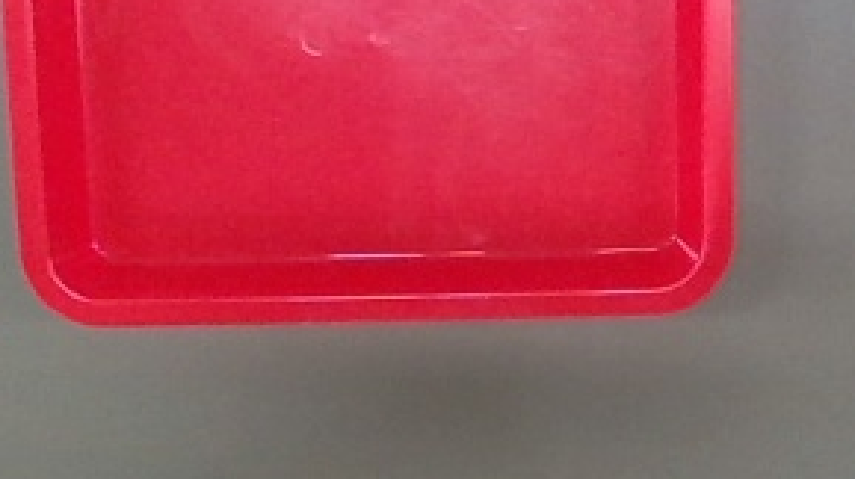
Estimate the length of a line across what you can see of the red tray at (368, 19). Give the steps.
Actual size ≈ 32.5 cm
Edges: (8, 38), (729, 25)
Size in the image = √((729 − 8)² + (38 − 25)²) = 721 px
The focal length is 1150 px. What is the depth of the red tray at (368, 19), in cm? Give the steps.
Distance = focal length × actual size ÷ size in the image = 1150 × 32.5 ÷ 721 = 51.8 cm
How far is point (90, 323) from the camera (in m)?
0.529
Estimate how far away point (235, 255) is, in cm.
55.5
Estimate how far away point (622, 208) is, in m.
0.560
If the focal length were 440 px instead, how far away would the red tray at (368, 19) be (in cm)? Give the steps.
Distance = focal length × actual size ÷ size in the image = 440 × 32.5 ÷ 721 = 19.8 cm
